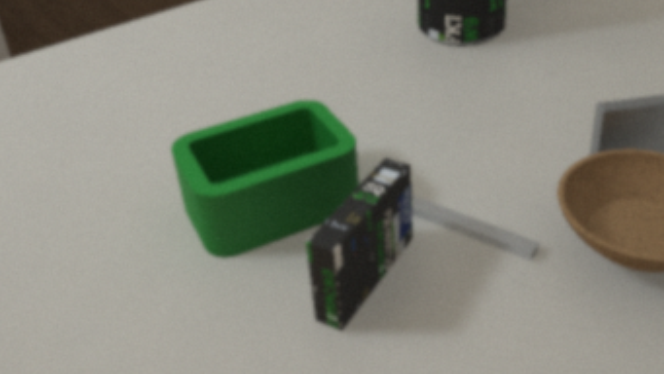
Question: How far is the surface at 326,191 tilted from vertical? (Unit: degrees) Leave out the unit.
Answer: 0

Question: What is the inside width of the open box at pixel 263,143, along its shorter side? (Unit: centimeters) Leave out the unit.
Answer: 4

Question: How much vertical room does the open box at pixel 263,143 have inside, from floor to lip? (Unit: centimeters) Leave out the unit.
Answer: 3

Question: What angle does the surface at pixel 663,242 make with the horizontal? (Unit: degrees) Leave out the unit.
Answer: 0

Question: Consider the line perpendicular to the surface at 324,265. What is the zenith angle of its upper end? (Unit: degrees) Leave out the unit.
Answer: 90

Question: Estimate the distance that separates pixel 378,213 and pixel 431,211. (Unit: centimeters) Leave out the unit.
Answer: 6

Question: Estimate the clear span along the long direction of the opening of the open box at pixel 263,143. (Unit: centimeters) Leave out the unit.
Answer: 7

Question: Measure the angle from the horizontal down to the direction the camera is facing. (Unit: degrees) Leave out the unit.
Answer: 37

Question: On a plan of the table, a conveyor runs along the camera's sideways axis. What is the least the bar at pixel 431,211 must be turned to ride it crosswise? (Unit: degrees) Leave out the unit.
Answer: 49

